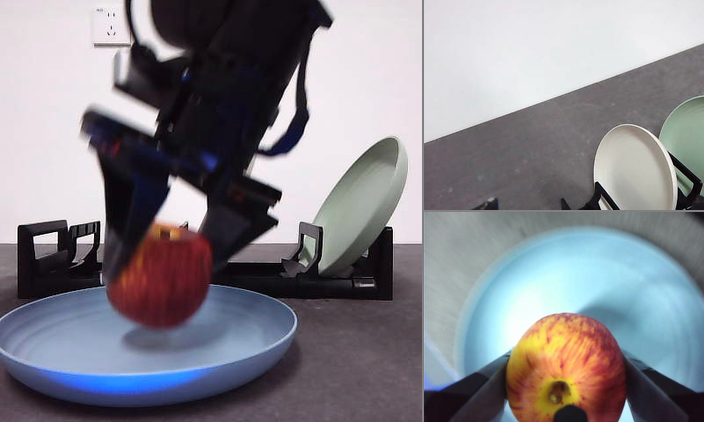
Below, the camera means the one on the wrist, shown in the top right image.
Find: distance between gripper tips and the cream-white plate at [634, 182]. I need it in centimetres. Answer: approx 40.1cm
